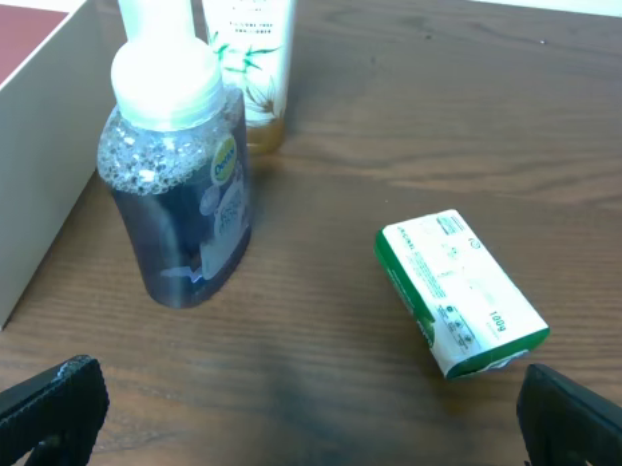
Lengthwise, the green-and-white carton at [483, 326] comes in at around 4 inches.
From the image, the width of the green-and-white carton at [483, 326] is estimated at 2 inches.
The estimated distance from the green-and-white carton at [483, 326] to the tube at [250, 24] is 8 inches.
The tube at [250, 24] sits 10 inches from the camera.
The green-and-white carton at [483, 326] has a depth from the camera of 8 inches.
